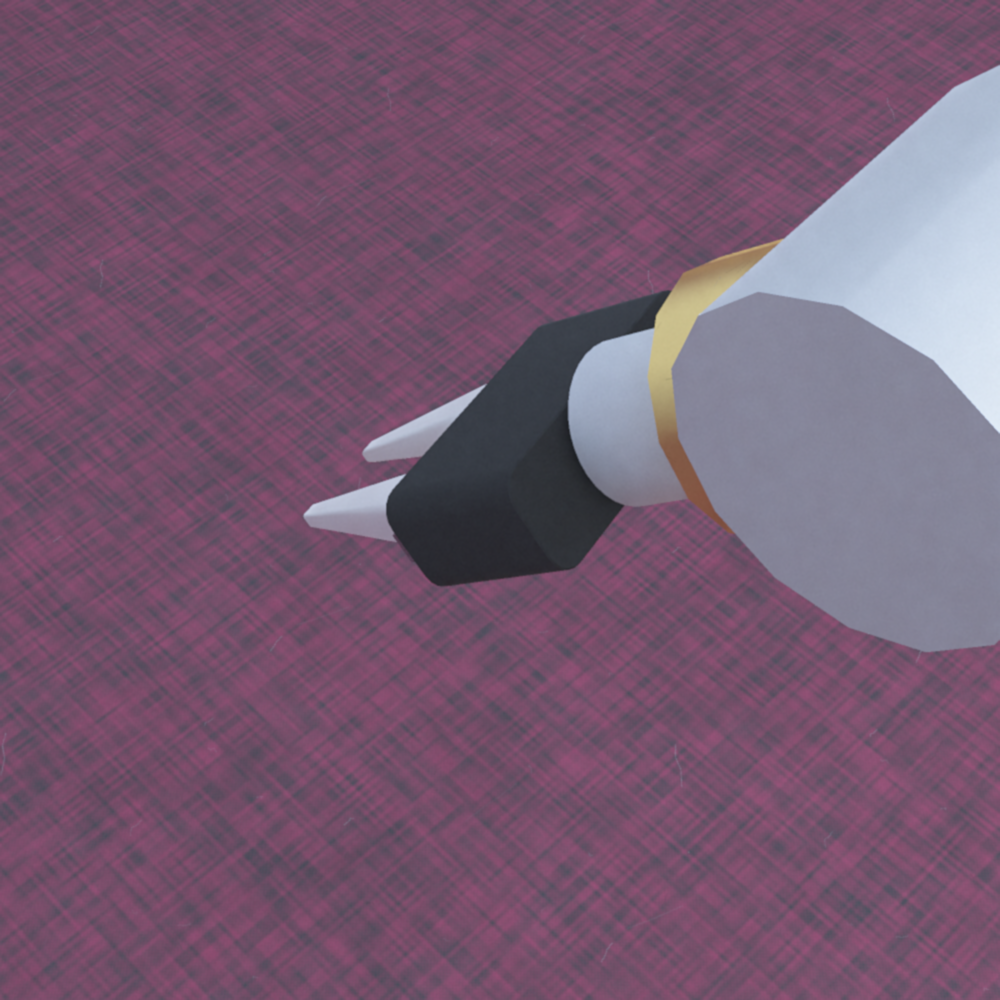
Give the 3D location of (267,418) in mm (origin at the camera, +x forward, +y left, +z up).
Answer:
(1109, 142, 50)

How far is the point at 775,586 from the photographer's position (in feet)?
3.404

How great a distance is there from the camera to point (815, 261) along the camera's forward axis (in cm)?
38.9

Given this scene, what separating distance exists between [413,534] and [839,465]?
153 millimetres

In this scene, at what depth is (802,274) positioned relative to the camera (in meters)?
0.387

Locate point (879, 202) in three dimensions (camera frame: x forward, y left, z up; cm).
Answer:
(40.1, -8.4, 6.6)

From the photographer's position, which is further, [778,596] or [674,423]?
[778,596]

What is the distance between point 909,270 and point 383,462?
2.388ft

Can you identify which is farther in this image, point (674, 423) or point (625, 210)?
point (625, 210)

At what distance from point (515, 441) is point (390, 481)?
0.245ft

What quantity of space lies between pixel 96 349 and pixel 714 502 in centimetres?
76.6

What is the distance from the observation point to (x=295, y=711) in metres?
0.981

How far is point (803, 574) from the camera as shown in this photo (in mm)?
439

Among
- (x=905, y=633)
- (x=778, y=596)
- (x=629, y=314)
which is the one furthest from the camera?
(x=778, y=596)

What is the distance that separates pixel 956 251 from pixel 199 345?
81.6 cm

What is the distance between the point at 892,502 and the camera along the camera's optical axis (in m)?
0.399

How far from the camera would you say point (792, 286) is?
38.4 cm

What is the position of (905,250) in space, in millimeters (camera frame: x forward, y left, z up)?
(382, -85, 52)

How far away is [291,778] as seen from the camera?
0.956 metres

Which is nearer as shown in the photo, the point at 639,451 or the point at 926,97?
the point at 639,451

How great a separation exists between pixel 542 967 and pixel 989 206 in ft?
1.929

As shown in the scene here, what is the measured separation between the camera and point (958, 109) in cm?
42.5

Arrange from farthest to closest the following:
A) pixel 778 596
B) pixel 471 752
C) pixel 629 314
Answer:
pixel 778 596, pixel 471 752, pixel 629 314
